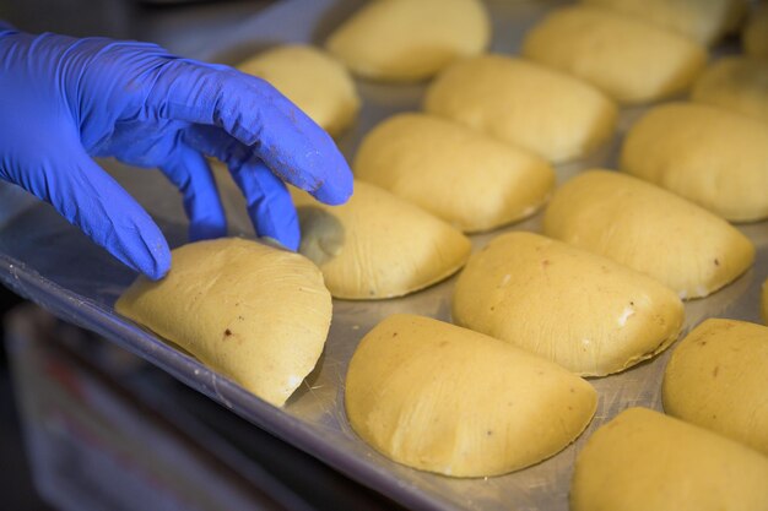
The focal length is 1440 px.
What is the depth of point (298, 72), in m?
0.90
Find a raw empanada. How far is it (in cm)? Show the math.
Location: (566, 303)
Edges: (460, 278), (679, 332)
Apparent size = √((679 - 460)² + (332 - 278)²) = 226 px
True size ≈ 11.1 cm
Distance from the camera = focal length · true size / apparent size = 1440 · 11.1 / 226 = 70.7 cm
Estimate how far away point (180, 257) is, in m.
0.73
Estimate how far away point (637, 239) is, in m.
0.76
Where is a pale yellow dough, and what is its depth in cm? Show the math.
Location: (460, 398)
Edges: (347, 379), (588, 420)
Apparent size = √((588 - 347)² + (420 - 379)²) = 244 px
True size ≈ 11.1 cm
Distance from the camera = focal length · true size / apparent size = 1440 · 11.1 / 244 = 65.5 cm
